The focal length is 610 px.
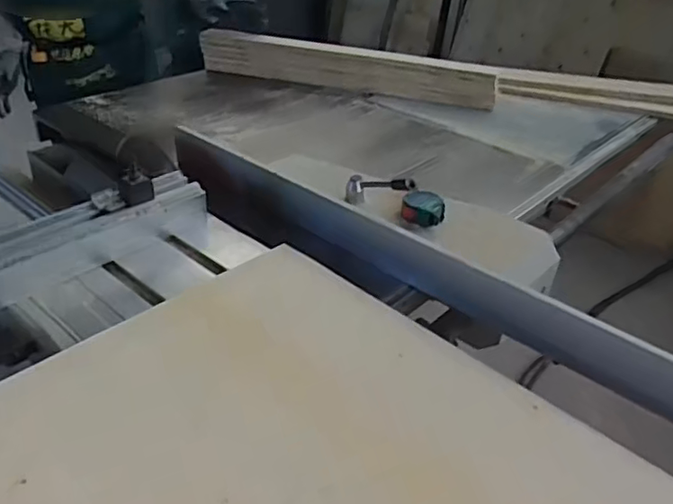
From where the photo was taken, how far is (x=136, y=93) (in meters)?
1.64

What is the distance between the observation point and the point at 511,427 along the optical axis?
64.3 cm

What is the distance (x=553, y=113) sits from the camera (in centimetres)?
146.5

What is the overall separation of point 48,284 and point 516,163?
2.840 ft

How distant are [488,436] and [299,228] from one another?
0.49 meters

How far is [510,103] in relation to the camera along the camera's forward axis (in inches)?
59.98

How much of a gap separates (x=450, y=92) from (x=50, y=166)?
0.89m

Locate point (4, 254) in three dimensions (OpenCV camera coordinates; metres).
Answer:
(-0.446, 0.003, 0.821)

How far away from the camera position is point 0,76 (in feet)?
4.78

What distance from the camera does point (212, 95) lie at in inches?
59.07

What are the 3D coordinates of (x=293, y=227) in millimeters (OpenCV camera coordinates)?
(-71, -41, 1016)

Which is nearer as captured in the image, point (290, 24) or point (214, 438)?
point (214, 438)

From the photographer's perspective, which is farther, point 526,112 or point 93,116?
point 526,112

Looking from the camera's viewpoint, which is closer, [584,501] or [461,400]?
[584,501]

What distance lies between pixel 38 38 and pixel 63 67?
101mm

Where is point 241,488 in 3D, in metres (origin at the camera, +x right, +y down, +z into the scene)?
(-0.091, 0.227, 0.589)

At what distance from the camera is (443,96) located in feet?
4.65

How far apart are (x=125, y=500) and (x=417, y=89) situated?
1.11 m

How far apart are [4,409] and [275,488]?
30.4cm

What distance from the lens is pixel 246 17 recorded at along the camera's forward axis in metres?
1.49

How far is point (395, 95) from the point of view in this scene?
1.45 m

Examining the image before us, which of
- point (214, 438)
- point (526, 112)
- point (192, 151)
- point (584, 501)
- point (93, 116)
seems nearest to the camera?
point (584, 501)

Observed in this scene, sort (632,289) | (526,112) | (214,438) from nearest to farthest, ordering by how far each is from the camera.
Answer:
(214,438)
(526,112)
(632,289)
